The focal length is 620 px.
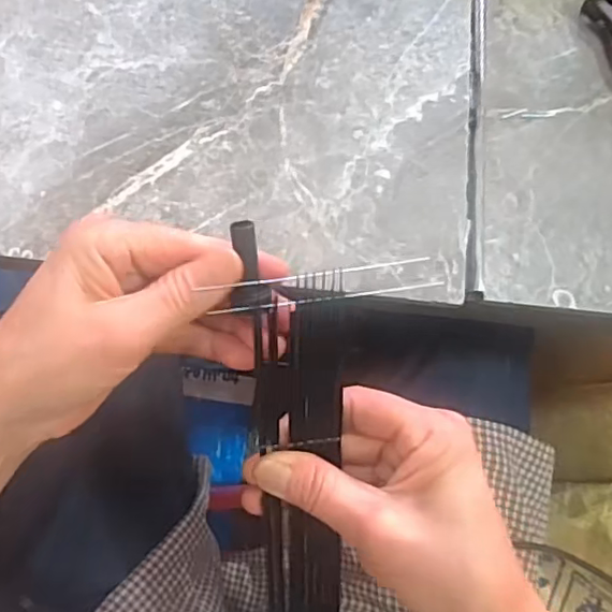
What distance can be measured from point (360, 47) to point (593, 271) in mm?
179

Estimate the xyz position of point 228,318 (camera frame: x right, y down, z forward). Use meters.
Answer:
(-0.037, 0.005, 0.282)

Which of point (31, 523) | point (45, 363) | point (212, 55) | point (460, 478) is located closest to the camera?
point (45, 363)

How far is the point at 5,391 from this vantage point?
0.741ft

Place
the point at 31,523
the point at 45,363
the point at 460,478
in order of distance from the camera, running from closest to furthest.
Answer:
the point at 45,363, the point at 460,478, the point at 31,523

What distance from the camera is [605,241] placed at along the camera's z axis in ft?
1.17

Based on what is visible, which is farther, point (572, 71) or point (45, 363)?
point (572, 71)

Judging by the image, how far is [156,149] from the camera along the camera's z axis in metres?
0.34

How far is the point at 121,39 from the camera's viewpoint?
345 mm

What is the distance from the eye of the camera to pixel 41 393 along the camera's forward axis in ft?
0.75

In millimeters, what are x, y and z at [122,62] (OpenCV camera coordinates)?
(-106, -139, 342)

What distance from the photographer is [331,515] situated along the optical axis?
26.9 cm

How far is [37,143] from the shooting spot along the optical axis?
0.33 metres

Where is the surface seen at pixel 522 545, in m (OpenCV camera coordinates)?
(0.151, 0.172, 0.474)

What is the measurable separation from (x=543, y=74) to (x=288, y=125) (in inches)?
6.01

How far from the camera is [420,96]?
363mm

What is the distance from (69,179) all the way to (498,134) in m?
0.24

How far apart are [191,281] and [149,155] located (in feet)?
0.40

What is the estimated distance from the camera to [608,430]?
1.983ft

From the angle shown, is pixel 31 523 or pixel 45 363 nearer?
pixel 45 363

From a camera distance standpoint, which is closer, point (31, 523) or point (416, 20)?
point (416, 20)

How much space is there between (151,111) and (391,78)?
0.454 ft

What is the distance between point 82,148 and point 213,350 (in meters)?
0.14
